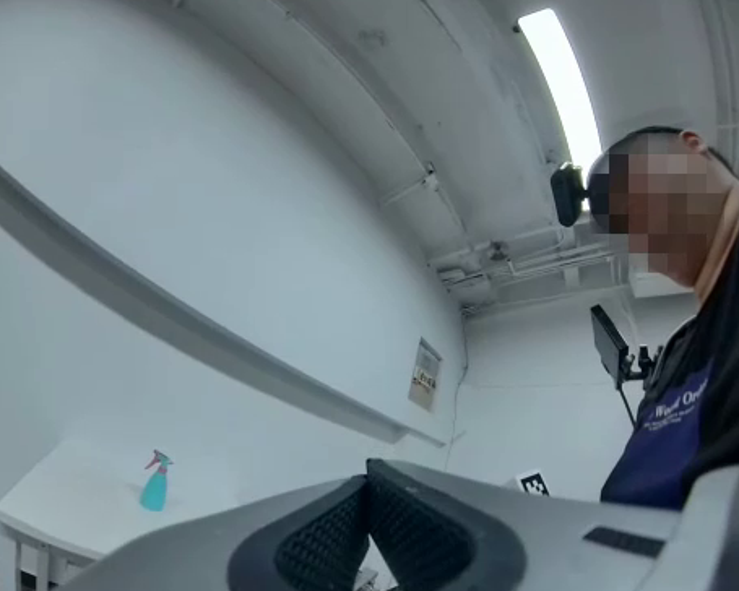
distance from camera to the point at 332,319?
1) 5.95 m
2) 2.81 m
3) 12.63 m
4) 1.32 m
Answer: 4)
Estimate the camera's range to the point at 176,301.
1) 0.53 m
2) 0.79 m
3) 1.19 m
Answer: 2)
In terms of depth, which comes first from the camera: the point at 156,205 or the point at 497,234?
1) the point at 156,205
2) the point at 497,234
Answer: 1)
